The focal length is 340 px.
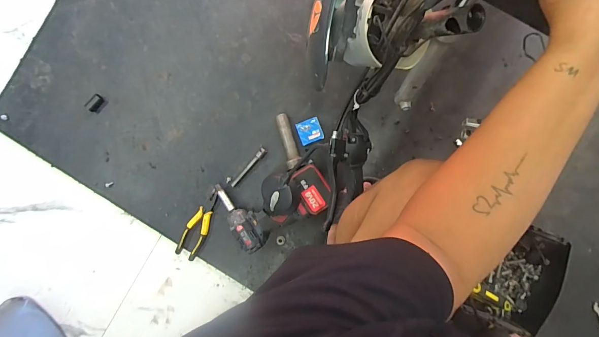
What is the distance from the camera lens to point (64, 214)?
3.047 ft

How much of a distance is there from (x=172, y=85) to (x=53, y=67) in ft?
1.160

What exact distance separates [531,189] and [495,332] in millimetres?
684

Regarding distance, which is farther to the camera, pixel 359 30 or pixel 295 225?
pixel 295 225

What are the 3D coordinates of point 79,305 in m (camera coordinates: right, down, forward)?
(-0.596, 0.370, 0.907)

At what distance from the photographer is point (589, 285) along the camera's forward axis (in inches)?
32.71

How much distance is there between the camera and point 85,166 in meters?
0.918

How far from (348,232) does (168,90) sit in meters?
0.700

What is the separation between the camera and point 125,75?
0.962 m

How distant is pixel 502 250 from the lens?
1.048 feet

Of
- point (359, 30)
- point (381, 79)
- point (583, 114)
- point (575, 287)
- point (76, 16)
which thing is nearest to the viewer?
point (583, 114)

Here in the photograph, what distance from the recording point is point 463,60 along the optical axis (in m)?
0.890

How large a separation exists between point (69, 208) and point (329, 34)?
0.873 metres

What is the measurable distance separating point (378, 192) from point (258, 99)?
0.546 m

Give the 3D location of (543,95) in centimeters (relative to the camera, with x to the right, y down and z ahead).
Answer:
(21.8, -6.5, 29.9)

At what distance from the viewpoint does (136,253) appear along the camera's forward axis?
0.907m

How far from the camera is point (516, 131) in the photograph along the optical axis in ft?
1.007

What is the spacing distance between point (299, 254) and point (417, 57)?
0.337 m

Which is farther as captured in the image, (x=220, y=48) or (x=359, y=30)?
(x=220, y=48)

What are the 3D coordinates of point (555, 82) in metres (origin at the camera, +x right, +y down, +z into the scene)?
(0.225, -0.075, 0.294)

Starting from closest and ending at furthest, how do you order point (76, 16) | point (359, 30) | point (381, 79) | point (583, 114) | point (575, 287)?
1. point (583, 114)
2. point (359, 30)
3. point (381, 79)
4. point (575, 287)
5. point (76, 16)

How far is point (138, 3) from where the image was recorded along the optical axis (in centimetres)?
97.3

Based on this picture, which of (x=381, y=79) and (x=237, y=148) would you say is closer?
(x=381, y=79)
